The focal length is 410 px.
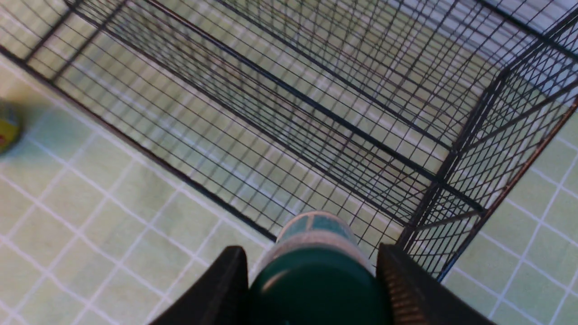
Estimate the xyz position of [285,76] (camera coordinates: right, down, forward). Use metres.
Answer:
(-0.012, -0.091, 0.396)

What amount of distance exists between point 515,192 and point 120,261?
360mm

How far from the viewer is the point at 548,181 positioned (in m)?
0.38

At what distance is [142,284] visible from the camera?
352 millimetres

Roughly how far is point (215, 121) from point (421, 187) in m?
0.20

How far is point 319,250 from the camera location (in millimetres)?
103

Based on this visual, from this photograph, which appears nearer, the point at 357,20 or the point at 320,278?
the point at 320,278

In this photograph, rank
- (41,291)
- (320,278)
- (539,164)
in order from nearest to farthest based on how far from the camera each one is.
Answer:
(320,278) → (41,291) → (539,164)

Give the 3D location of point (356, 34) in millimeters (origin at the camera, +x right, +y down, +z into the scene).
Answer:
(57, -134, 405)

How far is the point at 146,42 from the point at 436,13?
0.28 metres

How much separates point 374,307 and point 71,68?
394mm

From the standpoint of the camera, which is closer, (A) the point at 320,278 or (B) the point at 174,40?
(A) the point at 320,278

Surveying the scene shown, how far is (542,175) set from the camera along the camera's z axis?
1.263ft

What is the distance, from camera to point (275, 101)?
1.268 ft

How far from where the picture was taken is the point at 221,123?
383 millimetres

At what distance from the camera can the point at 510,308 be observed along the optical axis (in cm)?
35.9

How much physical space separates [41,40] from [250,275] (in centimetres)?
30.0

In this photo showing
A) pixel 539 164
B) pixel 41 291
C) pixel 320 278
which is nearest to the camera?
pixel 320 278

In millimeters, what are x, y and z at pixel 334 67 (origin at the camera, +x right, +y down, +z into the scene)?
(36, -99, 398)

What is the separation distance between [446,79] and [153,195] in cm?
29.7

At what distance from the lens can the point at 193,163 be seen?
0.37 metres

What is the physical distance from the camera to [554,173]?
1.266 feet
